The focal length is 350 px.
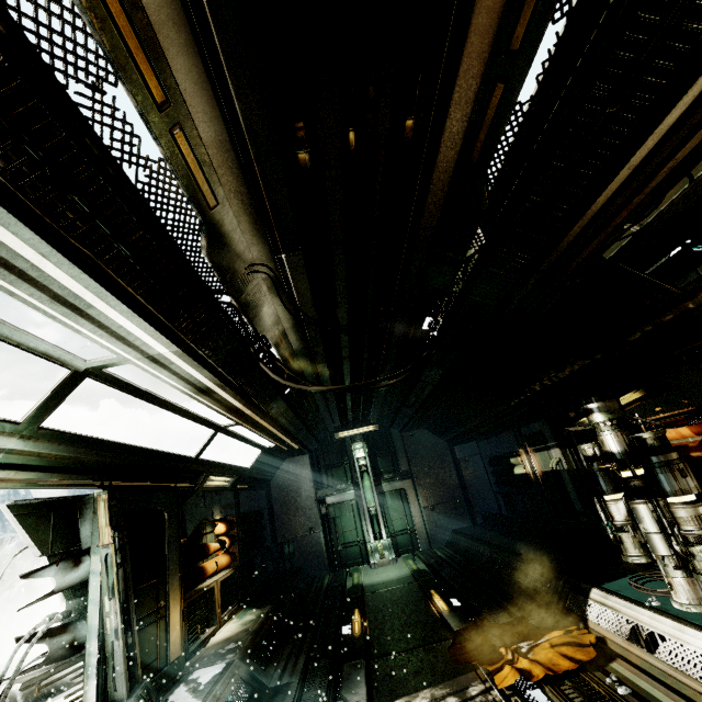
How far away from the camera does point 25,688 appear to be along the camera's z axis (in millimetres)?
3707

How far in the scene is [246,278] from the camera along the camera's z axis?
3.52 meters

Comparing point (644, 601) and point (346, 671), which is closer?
point (644, 601)

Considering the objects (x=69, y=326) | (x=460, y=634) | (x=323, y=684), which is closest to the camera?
(x=69, y=326)

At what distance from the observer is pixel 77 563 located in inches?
175

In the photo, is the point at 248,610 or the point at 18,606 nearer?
the point at 248,610

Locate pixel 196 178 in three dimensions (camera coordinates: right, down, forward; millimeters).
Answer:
(-1054, -1181, 2400)

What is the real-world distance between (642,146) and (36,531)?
699 centimetres

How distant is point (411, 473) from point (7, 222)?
13.1 meters

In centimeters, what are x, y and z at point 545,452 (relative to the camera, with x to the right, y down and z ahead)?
(495, 258, 893)

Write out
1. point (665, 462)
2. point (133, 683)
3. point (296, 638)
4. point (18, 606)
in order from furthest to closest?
point (18, 606) > point (296, 638) > point (133, 683) > point (665, 462)

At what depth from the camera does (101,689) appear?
4023 millimetres

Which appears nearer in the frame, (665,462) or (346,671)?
(665,462)

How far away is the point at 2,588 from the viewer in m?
14.6

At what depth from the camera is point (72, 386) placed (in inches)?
132

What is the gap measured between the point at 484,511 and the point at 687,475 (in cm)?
909

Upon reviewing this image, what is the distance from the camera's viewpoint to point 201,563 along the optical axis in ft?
23.9

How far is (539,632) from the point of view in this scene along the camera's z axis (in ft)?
16.1

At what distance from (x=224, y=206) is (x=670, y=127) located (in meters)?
3.00

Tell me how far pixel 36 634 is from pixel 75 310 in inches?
164

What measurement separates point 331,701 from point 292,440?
230 inches

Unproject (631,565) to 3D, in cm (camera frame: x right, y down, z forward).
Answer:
(444, 340, 556)

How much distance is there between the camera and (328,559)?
12.1m
